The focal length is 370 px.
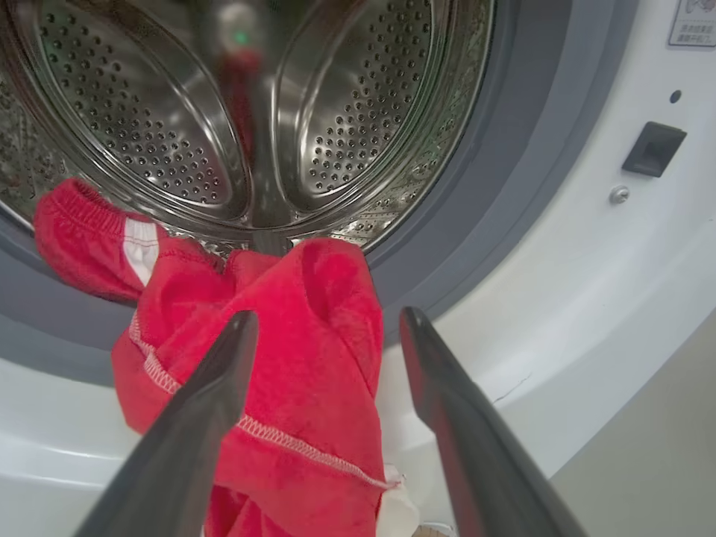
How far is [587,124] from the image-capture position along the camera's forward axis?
0.145 meters

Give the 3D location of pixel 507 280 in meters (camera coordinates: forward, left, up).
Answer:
(0.189, -0.075, -0.006)

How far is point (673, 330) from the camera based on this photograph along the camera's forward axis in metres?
0.208

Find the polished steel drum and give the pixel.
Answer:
(149, 112)

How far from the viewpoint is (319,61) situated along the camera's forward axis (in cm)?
36.4

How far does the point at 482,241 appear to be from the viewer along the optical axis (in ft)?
0.552

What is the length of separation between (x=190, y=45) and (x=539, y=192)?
35.6 cm

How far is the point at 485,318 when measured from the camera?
0.203m

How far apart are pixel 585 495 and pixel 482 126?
1.912 feet

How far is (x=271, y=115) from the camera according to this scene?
39.1cm

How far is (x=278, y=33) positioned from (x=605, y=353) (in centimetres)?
37.6

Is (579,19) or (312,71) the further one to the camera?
(312,71)

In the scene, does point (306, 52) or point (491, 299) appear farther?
point (306, 52)

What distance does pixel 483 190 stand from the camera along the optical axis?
16.2 cm

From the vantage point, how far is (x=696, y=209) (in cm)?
16.7

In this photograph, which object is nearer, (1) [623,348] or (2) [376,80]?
(1) [623,348]

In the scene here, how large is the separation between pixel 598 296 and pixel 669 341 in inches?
2.38

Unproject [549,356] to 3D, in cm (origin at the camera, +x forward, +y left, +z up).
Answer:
(21.0, -10.6, -4.9)
